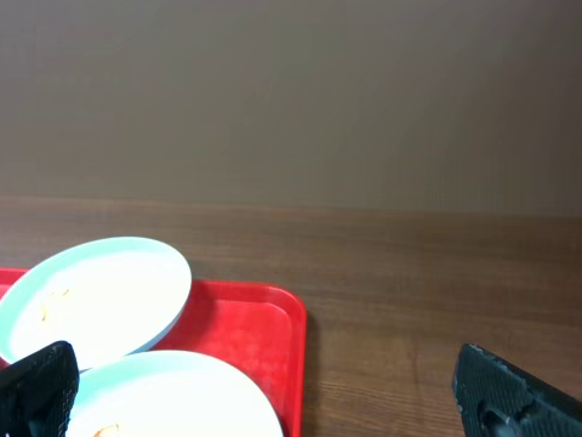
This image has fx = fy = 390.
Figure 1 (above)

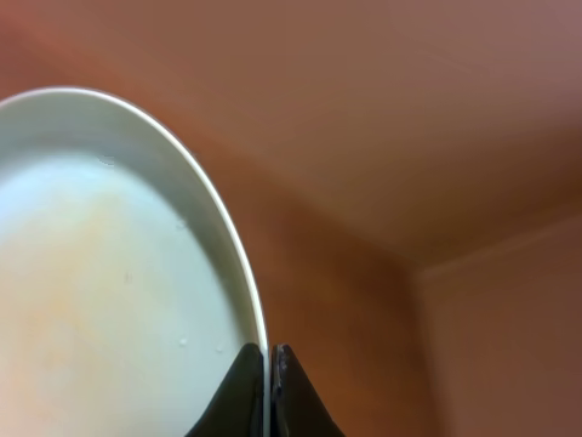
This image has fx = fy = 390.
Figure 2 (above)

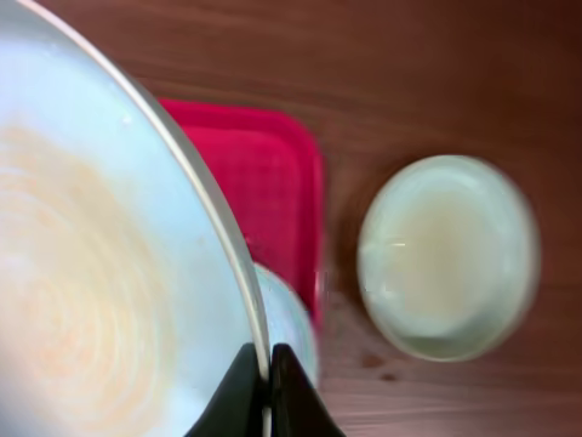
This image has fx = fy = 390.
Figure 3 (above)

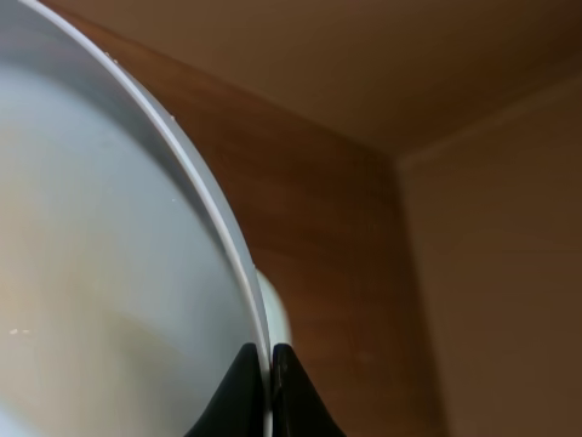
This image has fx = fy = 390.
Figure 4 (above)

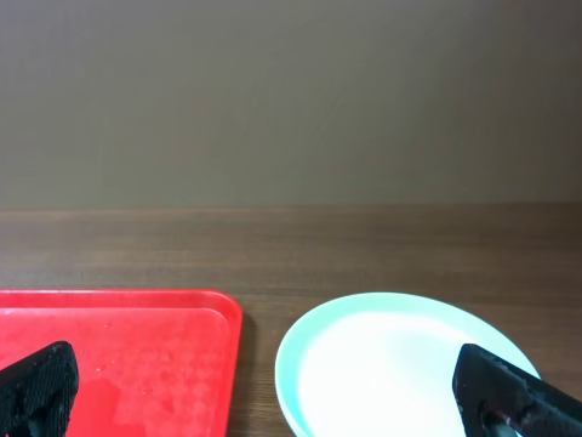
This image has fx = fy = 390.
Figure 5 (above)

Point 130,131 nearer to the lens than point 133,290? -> no
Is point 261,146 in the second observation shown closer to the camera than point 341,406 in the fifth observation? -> no
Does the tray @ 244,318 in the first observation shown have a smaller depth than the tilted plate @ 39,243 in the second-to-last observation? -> no
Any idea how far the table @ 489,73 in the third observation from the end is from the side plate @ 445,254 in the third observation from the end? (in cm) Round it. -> 19cm
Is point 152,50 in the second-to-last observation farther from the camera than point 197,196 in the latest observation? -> no
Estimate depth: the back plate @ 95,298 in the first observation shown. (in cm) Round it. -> 39cm
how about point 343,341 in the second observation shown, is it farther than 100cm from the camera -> no
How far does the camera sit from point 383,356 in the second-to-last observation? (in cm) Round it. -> 62cm
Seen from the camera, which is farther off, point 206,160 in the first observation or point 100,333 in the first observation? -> point 206,160 in the first observation
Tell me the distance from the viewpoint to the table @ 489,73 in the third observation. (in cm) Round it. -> 41cm
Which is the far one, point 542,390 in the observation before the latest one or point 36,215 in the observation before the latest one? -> point 542,390 in the observation before the latest one
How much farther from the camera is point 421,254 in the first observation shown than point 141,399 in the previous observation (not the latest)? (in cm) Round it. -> 38cm
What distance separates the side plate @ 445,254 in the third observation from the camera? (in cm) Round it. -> 39cm
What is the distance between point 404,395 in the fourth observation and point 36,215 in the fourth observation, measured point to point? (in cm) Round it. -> 63cm
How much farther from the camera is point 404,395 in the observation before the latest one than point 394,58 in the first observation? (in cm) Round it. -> 12cm
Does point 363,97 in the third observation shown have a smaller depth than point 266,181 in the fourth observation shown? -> yes
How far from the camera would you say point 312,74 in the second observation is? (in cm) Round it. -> 49cm
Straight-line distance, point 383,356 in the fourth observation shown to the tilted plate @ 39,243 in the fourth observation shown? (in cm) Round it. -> 59cm
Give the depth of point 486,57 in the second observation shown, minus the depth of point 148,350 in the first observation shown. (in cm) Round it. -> 16cm
